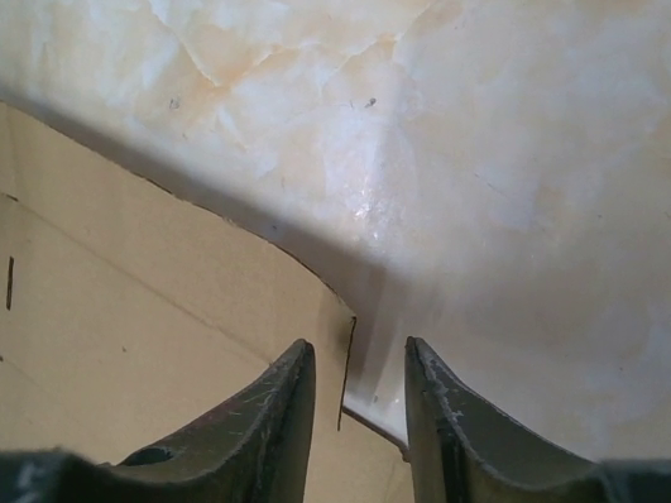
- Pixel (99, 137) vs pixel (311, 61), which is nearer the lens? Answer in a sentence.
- Pixel (311, 61) is closer to the camera.
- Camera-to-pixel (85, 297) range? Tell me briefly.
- Maybe 25.5 cm.
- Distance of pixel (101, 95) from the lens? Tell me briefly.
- Depth: 23.6 cm.
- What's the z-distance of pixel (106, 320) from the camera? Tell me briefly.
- About 24.6 cm.
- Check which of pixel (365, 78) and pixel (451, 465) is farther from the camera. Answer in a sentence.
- Pixel (365, 78), it's more distant.
